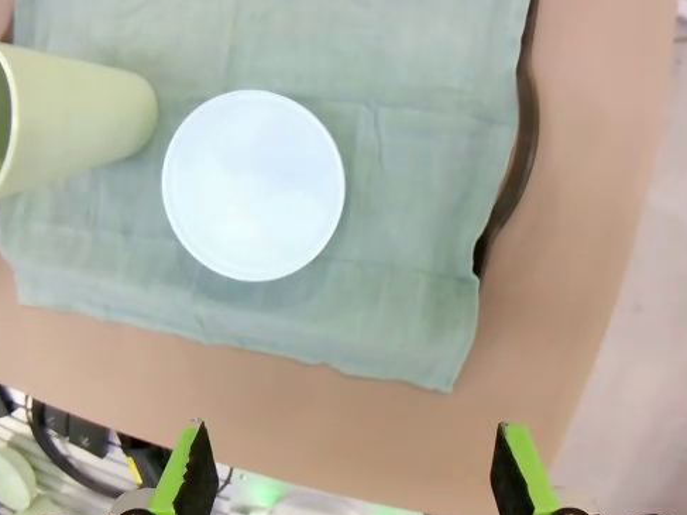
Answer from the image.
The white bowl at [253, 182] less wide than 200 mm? Yep.
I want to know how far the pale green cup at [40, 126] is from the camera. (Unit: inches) Approx. 9 in.
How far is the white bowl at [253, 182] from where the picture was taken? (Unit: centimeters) Approx. 34 cm.
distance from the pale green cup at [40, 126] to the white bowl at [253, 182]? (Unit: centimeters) Approx. 15 cm.
